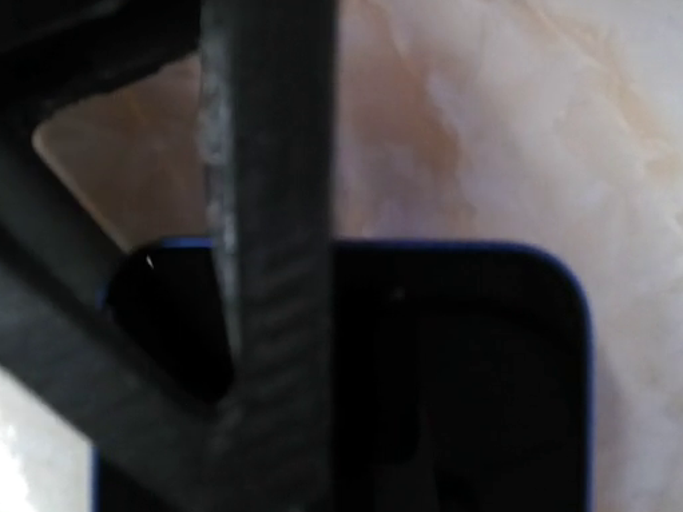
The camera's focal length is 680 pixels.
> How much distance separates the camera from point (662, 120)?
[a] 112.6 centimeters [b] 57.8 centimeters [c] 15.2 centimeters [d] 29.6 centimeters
[c]
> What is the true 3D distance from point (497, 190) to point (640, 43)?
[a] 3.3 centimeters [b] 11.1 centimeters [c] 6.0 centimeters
[c]
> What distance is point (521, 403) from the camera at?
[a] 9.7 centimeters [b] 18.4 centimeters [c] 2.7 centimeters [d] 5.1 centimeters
[a]
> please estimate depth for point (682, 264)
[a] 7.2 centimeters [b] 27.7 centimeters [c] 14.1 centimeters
[c]
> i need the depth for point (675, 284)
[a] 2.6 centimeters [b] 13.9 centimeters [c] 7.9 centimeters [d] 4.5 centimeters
[b]
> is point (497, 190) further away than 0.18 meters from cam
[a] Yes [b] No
[b]
